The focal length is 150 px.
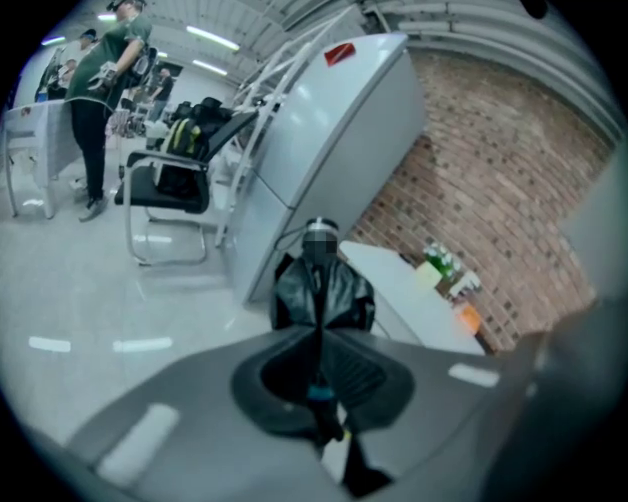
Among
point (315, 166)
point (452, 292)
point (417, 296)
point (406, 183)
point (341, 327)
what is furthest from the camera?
point (406, 183)

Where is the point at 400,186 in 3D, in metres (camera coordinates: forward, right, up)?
(0.788, 0.516, 0.386)

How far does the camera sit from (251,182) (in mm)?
736

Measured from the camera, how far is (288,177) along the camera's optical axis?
0.53m

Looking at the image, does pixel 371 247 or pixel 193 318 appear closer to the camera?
pixel 371 247

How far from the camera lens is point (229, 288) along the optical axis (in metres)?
0.87

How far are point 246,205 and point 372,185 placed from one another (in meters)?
0.69

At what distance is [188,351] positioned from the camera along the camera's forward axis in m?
0.49

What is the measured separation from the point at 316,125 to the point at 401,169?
2.047 ft

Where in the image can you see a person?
(98, 104)

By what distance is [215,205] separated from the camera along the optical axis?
46.16 inches

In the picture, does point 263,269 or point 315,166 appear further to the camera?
point 263,269

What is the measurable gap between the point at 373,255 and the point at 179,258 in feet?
3.65

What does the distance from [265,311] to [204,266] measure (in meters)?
0.51

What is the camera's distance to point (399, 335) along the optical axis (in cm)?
29.3

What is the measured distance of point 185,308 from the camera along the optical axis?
0.62 meters

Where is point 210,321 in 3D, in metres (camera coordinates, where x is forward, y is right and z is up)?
(0.657, -0.539, -0.369)

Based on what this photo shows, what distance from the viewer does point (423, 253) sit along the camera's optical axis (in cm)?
65.0
